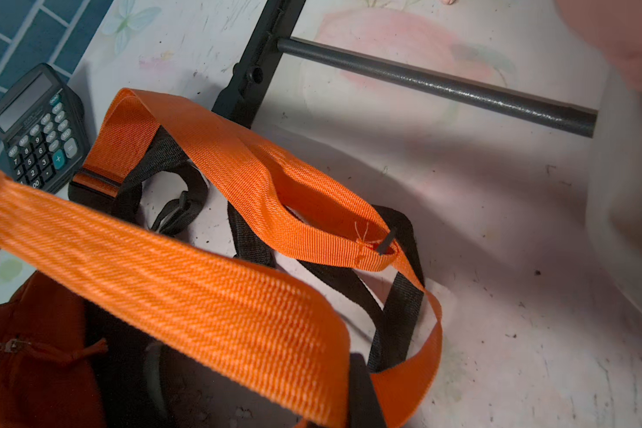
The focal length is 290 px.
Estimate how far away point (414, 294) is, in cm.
19.1
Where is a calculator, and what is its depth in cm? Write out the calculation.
Position in the image: (37, 112)
Endpoints: (9, 162), (78, 98)
Apparent size = sqrt((78 - 9)**2 + (162 - 98)**2) = 94 px
True size ~ 11.9 cm
Depth = focal length * true size / apparent size = 290 * 11.9 / 94 = 36.7 cm
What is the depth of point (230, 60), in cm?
32.2
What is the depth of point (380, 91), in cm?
24.7
